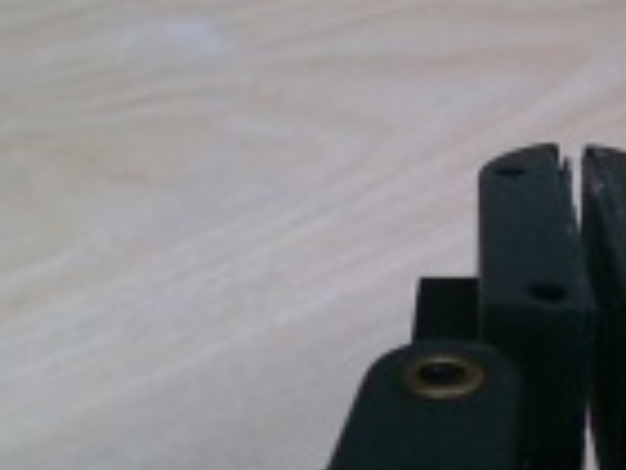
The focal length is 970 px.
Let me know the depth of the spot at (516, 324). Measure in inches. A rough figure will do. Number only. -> 3
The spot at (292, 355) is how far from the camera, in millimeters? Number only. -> 187
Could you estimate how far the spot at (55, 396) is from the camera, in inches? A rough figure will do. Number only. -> 7
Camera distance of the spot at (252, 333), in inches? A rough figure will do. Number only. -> 7
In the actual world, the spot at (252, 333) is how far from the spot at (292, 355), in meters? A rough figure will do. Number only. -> 0.01
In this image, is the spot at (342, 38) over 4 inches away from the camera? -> Yes.
